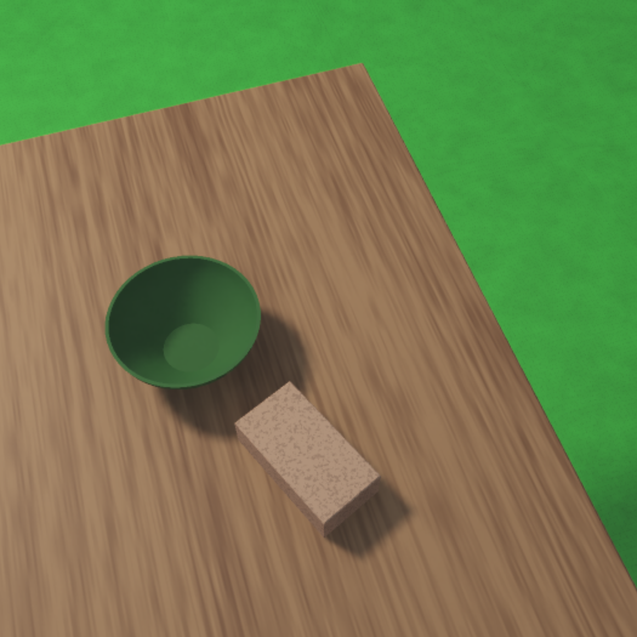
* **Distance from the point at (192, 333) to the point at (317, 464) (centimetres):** 15
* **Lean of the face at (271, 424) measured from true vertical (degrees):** 90
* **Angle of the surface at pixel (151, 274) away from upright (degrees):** 22
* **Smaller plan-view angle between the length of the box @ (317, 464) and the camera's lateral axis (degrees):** 49
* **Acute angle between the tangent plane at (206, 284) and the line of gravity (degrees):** 37
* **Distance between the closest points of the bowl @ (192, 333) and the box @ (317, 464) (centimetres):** 3
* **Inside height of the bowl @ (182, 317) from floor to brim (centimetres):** 4
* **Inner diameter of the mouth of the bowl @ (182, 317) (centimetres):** 11
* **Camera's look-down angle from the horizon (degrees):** 58
